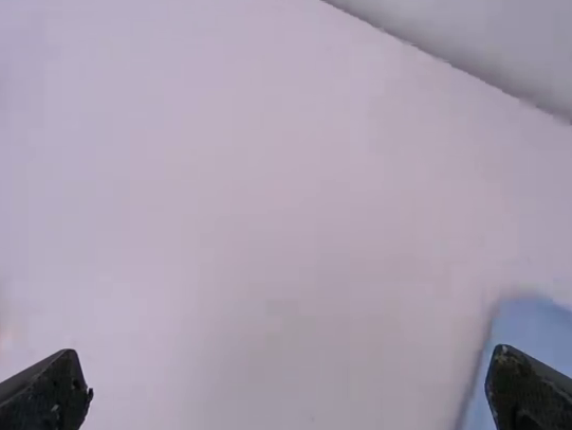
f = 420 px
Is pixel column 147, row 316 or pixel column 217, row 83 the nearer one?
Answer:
Pixel column 147, row 316 is closer to the camera.
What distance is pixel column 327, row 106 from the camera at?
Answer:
I'd estimate 370mm.
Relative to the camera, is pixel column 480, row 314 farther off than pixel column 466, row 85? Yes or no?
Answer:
No
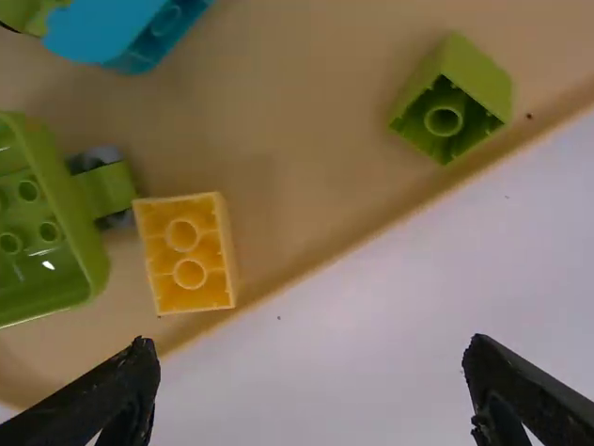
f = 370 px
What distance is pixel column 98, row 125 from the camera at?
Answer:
I'd estimate 156mm.
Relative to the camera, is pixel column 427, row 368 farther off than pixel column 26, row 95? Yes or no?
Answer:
Yes
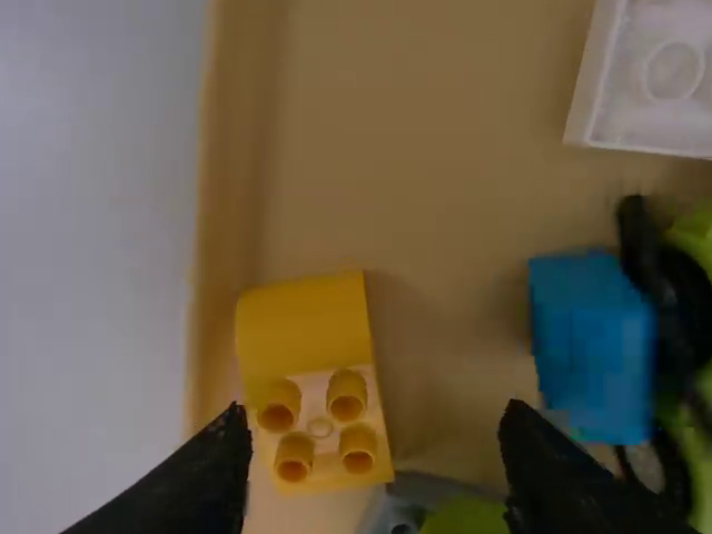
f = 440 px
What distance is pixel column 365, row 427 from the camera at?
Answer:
I'd estimate 108mm.
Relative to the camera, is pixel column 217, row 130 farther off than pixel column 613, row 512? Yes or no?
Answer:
Yes
